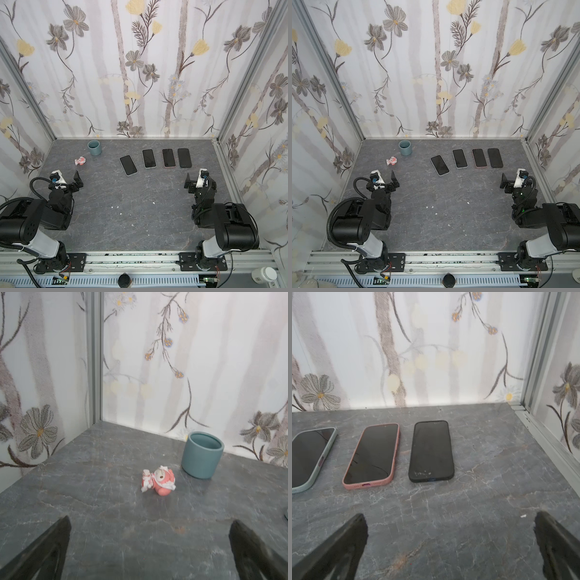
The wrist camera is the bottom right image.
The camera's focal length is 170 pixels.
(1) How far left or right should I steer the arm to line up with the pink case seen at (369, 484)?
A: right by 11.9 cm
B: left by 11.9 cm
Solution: B
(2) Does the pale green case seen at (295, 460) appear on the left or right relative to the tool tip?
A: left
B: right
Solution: A
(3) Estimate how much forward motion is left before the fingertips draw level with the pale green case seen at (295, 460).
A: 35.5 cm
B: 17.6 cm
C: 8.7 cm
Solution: B
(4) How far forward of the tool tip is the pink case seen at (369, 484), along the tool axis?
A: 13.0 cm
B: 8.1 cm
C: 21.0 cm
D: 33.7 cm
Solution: A
